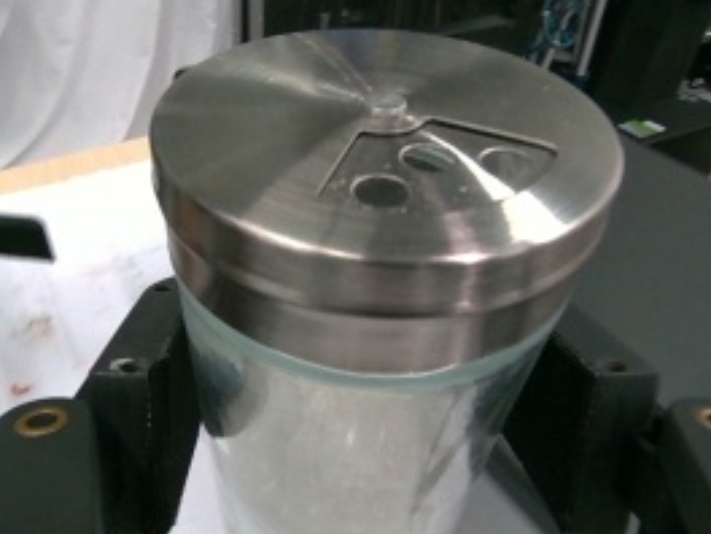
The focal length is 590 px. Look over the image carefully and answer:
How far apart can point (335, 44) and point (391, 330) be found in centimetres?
3.8

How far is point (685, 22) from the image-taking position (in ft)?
7.210

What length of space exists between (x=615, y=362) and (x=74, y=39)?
1773 millimetres

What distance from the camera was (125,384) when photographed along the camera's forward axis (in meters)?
0.065

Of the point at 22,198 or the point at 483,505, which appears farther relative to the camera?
the point at 22,198

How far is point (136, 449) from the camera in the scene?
0.220 ft

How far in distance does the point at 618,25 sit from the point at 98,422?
255.9cm

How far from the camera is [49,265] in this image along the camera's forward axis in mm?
417

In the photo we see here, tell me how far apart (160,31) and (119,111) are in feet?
0.835

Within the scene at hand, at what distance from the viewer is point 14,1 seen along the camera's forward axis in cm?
140.3

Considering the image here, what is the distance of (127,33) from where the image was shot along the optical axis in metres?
1.563

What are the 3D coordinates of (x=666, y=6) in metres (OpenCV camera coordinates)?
(1.043, -0.879, 2.123)

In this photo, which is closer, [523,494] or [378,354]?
[378,354]

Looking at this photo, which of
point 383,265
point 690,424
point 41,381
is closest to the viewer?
point 383,265

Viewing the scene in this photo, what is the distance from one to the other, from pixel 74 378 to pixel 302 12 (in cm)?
182.8

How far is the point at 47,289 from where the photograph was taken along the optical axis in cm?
39.9

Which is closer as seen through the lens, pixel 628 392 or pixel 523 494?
pixel 628 392

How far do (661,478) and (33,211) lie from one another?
510 millimetres

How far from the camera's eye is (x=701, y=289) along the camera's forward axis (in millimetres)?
230

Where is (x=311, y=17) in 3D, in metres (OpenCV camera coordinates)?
(-0.151, -0.825, 1.952)

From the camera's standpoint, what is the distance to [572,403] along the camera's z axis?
7.6 cm

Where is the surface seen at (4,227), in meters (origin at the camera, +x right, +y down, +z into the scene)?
(-0.182, -0.020, 0.284)

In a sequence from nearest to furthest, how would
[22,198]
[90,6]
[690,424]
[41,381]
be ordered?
[690,424], [41,381], [22,198], [90,6]
